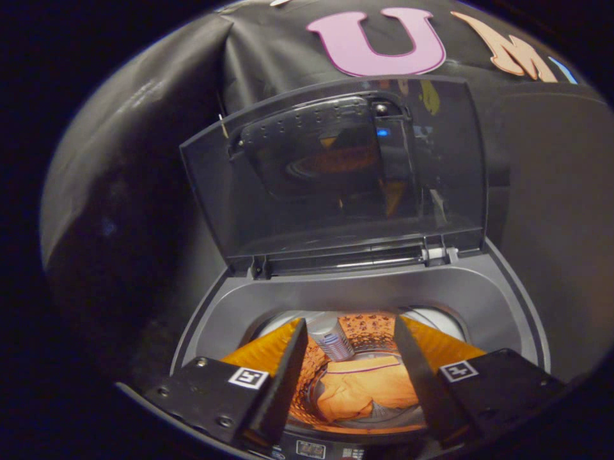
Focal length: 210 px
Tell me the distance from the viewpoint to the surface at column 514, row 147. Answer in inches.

Approx. 10.2 inches

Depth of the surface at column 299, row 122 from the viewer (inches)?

Approx. 7.4 inches

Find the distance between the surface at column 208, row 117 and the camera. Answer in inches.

Approx. 14.5 inches

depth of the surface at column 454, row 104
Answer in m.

Approx. 0.131 metres

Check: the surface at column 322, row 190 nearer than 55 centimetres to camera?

Yep

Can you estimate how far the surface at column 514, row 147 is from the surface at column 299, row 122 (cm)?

Approx. 48.4 centimetres

